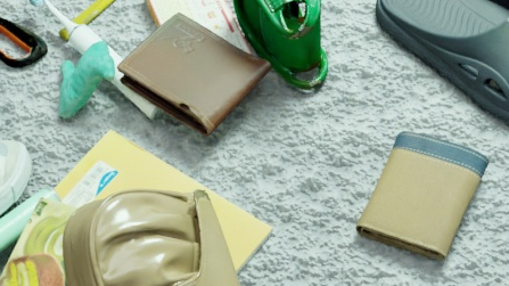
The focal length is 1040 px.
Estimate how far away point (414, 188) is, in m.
0.96
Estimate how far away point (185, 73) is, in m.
1.03
